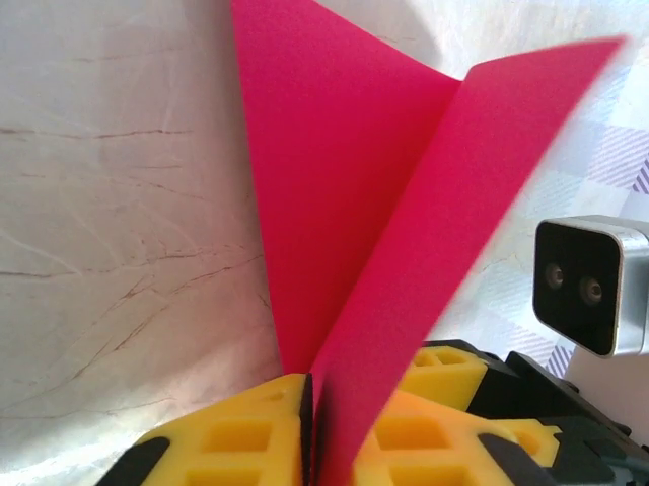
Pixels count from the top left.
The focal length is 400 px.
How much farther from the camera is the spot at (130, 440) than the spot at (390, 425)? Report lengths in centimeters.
2.4 cm
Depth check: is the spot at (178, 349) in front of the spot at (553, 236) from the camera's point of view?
Yes
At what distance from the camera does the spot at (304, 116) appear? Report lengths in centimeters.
9.1 cm
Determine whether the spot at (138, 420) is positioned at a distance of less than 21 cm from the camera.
Yes
